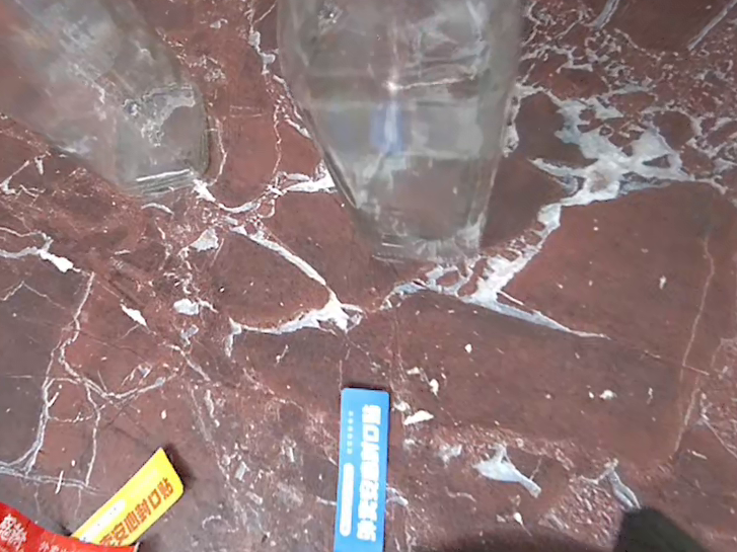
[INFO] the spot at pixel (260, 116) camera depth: 13.7 inches.
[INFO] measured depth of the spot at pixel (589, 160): 12.9 inches.
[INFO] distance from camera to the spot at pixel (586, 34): 13.3 inches.
